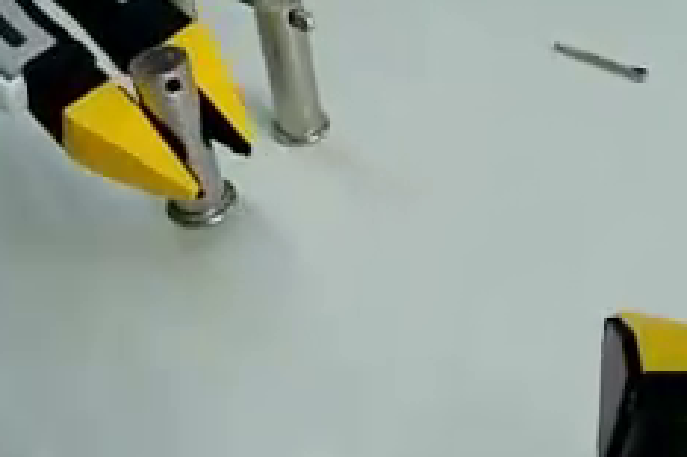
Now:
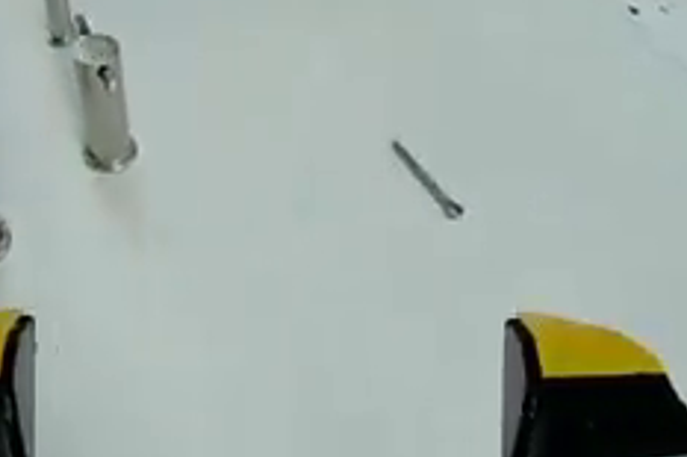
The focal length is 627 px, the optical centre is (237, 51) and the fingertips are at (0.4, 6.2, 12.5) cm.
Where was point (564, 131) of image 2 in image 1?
[681, 0]
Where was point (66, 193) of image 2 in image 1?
[272, 163]
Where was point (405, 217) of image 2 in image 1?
[597, 95]
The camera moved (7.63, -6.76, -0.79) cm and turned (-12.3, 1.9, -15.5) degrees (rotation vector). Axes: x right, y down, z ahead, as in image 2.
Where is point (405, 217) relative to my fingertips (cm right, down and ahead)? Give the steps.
Same point in image 1: (597, 95)
Lens distortion: noticeable, but triangulation still works here
Without the rotation = (597, 95) rotated by (12.3, -1.9, 15.5) degrees = (561, 52)
Parallax in y = 52 - 217 = -165 px
Pixels from centre = 52 - 51 = 1 px
Depth = (focal length × move down - pixels from centre × move ahead) / parallax = (627 × (-6.76) - 1 × (-0.79)) / (-165) = (-4238.52 - (-0.79)) / (-165) = -4237.73 / (-165) = 25.7 cm
Right of the camera ≈ 7.2 cm
Down from the camera ≈ 7.2 cm
Offset = (right, down, depth) - fingertips = (7.2, 7.2, 25.7) - (0.4, 6.2, 12.5) = (6.8, 1.0, 13.2) cm
Would closing now pinch that exact spot? no
